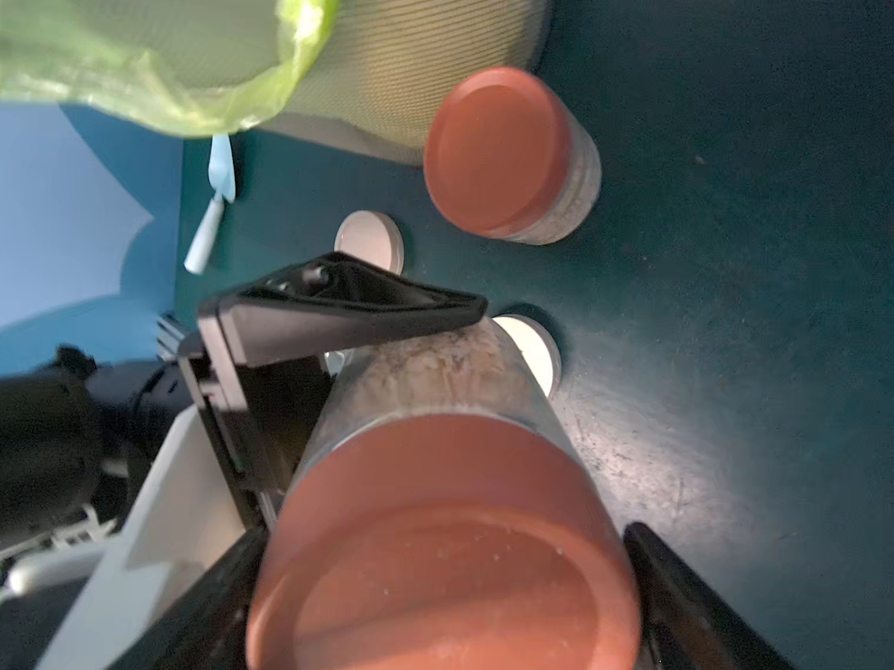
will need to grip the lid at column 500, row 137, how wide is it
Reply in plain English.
For the lid at column 500, row 137, the width is 0.081 metres.
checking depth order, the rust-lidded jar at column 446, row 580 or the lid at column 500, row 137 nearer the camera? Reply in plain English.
Between the rust-lidded jar at column 446, row 580 and the lid at column 500, row 137, the one that comes first in depth is the rust-lidded jar.
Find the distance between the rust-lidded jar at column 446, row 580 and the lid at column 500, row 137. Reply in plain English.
The distance of the rust-lidded jar at column 446, row 580 from the lid at column 500, row 137 is about 0.198 metres.
